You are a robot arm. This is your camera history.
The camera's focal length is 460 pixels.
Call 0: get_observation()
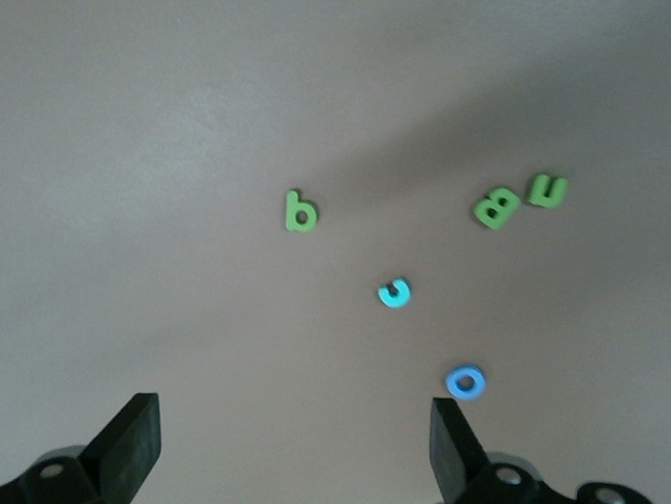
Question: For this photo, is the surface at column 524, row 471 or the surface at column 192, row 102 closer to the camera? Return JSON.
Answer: {"value": "surface at column 524, row 471"}

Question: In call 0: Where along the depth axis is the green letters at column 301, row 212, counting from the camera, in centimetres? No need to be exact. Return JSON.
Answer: {"value_cm": 38}

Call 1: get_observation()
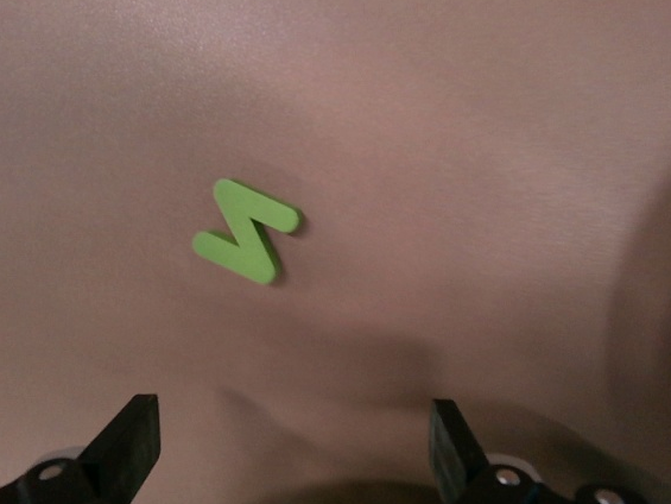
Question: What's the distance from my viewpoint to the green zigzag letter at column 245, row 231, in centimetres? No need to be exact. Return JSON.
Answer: {"value_cm": 17}

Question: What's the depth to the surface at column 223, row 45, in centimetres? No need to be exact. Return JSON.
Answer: {"value_cm": 16}

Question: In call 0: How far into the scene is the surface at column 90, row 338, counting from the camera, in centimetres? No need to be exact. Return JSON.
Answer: {"value_cm": 42}

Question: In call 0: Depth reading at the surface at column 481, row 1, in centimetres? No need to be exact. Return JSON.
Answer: {"value_cm": 32}

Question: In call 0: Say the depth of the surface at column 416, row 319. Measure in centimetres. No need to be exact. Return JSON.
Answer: {"value_cm": 41}

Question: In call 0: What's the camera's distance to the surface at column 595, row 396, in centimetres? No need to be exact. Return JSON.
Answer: {"value_cm": 43}

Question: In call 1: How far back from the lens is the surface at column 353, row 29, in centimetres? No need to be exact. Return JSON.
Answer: {"value_cm": 16}

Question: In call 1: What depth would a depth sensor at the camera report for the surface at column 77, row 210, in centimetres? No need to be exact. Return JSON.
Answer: {"value_cm": 18}

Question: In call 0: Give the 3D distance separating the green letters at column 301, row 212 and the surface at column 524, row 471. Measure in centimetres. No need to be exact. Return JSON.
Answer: {"value_cm": 29}

